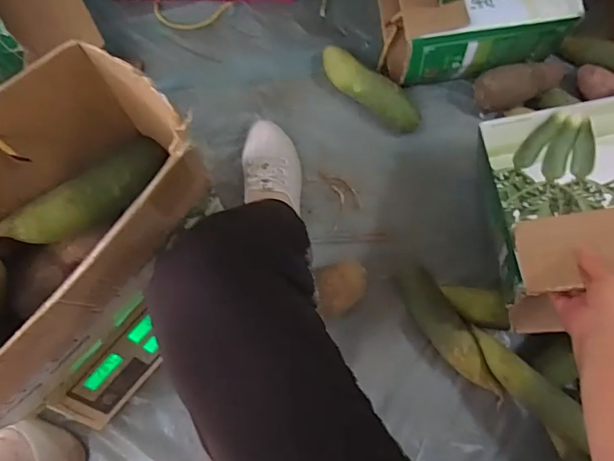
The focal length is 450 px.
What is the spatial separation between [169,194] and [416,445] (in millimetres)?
542

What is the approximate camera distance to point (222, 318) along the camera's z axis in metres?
0.305

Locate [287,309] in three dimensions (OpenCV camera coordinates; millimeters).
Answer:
(-14, 57, 323)

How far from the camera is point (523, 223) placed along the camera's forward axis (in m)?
0.557

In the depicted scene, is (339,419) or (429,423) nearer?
(339,419)

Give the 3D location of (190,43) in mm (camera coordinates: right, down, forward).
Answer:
(-209, -334, 778)

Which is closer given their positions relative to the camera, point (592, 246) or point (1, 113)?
point (1, 113)

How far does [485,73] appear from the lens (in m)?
0.756

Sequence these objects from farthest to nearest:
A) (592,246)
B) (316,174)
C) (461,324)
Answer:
(316,174)
(461,324)
(592,246)

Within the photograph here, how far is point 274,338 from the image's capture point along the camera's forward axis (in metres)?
0.320

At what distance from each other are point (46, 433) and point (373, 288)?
0.517 meters

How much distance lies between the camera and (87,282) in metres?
0.339

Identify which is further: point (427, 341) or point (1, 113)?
point (427, 341)

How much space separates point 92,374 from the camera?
60.4 cm

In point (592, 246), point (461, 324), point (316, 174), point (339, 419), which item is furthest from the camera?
point (316, 174)

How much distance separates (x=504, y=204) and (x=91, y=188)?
508mm

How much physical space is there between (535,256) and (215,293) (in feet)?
1.312

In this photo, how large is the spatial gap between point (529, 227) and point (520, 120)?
177 millimetres

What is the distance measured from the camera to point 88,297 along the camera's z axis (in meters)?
0.369

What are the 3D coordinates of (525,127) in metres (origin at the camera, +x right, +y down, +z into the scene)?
(0.301, -0.143, 0.633)

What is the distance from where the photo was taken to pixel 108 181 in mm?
512

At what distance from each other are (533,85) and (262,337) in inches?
26.32

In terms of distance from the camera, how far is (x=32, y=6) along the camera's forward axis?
612 mm
